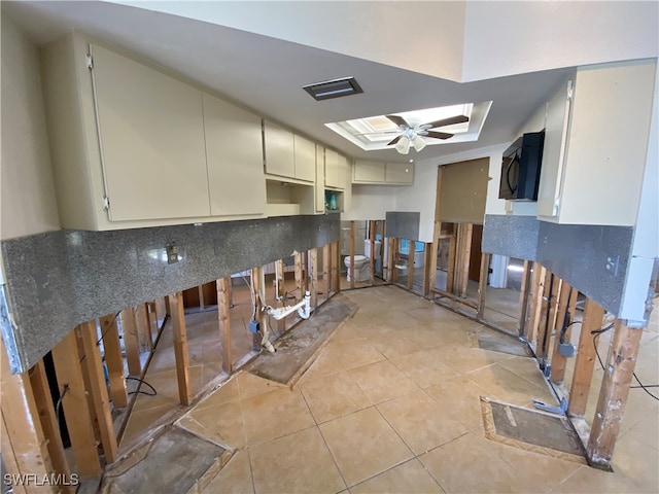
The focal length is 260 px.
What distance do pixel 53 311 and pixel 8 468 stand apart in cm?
70

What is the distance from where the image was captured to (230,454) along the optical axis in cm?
196

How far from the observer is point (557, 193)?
57.1 inches

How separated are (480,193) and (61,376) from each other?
4918 millimetres

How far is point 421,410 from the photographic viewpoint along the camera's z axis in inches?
93.9

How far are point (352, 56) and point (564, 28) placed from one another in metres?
1.06

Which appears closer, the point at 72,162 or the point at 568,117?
the point at 72,162

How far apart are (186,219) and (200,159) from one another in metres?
0.38

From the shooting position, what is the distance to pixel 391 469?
185 centimetres

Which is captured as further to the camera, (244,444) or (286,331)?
(286,331)

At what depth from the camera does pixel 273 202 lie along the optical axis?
2967mm

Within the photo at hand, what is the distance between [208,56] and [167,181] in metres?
0.66

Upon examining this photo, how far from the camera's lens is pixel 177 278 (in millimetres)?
1933

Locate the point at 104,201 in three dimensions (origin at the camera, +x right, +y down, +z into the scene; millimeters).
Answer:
(-1008, -205, 1152)

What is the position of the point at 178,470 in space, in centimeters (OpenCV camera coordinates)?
(-107, 159, 183)

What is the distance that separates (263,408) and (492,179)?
4061 millimetres

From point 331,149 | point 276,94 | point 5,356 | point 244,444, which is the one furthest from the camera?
point 331,149

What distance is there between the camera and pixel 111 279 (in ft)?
5.06

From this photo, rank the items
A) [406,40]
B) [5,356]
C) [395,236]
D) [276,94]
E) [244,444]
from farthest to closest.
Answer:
[395,236] → [244,444] → [276,94] → [406,40] → [5,356]

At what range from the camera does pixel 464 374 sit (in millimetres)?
2887

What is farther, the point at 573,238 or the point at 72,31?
the point at 573,238

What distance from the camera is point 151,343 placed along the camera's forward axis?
12.2 feet

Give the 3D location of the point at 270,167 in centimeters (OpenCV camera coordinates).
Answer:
(-51, -69, 223)
